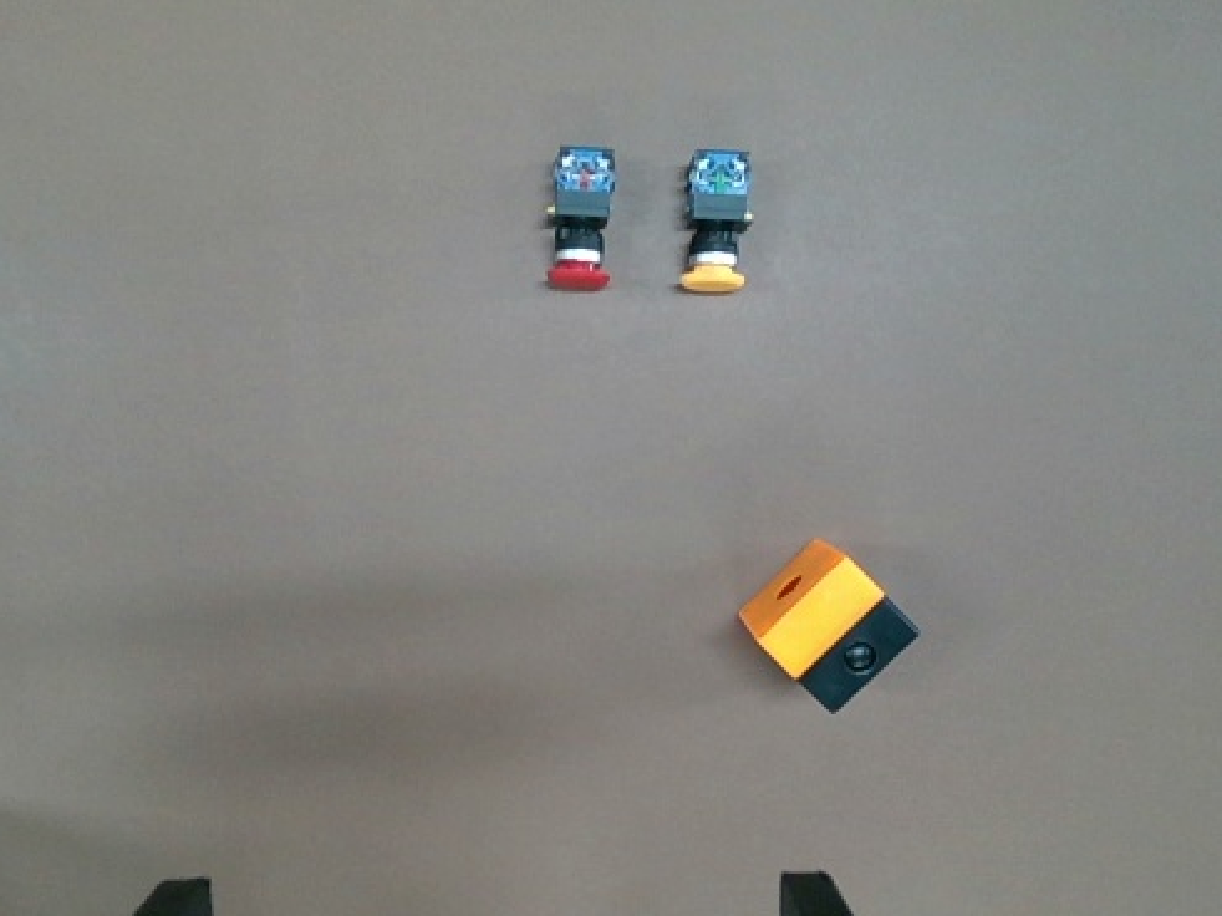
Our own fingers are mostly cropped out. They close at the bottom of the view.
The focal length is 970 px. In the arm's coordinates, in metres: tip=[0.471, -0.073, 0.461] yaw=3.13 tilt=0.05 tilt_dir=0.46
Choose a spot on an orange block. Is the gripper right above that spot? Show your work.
Orange block: at (830, 623)
Where the gripper would land: (569, 533)
Error right in the image ≈ 0.153 m
Error up in the image ≈ -0.044 m
Image right, in the arm's axes = (cos(yaw), sin(yaw)) = (cos(3.13), sin(3.13)) = (-1.000, 0.012)
Image up, in the arm's axes = (-sin(yaw), cos(yaw)) = (-0.012, -1.000)
Move = error right × image right + error up × image up = 0.153 × (-1.000, 0.012) + (-0.044) × (-0.012, -1.000) = (-0.152, 0.046) m
Target = tip + move = (0.471, -0.073) + (-0.152, 0.046) = (0.319, -0.027) m
Length of the move = √((-0.152)² + 0.046²) = 0.159 m
Lined up (within 0.02 m)? 0.159 ≥ 0.02, so no
